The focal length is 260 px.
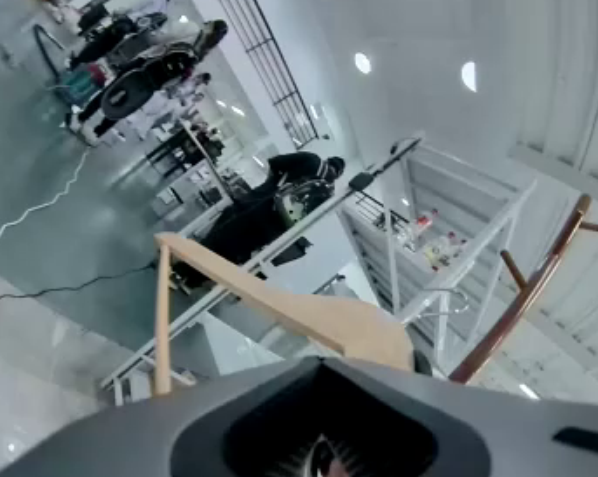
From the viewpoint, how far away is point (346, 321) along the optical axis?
0.188 meters

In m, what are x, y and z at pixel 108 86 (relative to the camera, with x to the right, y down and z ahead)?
(-1.446, -1.131, 1.607)

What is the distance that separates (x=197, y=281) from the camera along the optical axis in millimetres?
1999

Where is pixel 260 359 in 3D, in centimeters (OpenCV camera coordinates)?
(-20.8, 63.7, 131.7)

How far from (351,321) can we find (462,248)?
36.29 inches

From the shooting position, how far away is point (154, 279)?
1753mm

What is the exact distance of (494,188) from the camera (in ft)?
2.910

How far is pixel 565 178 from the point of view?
120.9cm

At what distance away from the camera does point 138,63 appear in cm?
161.4

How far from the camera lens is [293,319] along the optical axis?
7.64 inches

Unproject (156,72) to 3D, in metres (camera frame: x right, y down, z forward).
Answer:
(-1.098, -1.245, 1.685)

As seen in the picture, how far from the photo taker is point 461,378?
38.1 cm

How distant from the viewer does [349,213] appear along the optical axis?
3.794 ft
